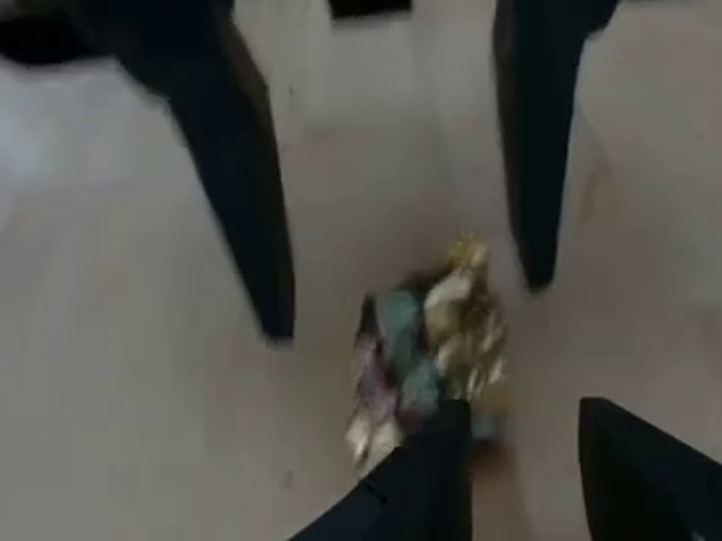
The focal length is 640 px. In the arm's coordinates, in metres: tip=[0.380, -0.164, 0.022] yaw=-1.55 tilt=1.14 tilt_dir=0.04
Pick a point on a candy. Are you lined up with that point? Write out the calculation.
Candy: at (425, 362)
Where the gripper would land, going straight down: (516, 490)
Gap right in the image ≈ -0.017 m
Gap up in the image ≈ 0.015 m
Image right, in the arm's axes = (cos(yaw), sin(yaw)) = (cos(-1.55), sin(-1.55)) = (0.021, -1.000)
Image up, in the arm's axes = (-sin(yaw), cos(yaw)) = (1.000, 0.021)
Move = gap right * image right + gap up * image up = -0.017 * (0.021, -1.000) + 0.015 * (1.000, 0.021) = (0.015, 0.017) m
Goal = tip + move = (0.380, -0.164) + (0.015, 0.017) = (0.395, -0.147) m
Distance to move = sqrt(0.015^2 + 0.017^2) = 0.023 m
Lined up (within 0.02 m)? 0.023 >= 0.02, so no
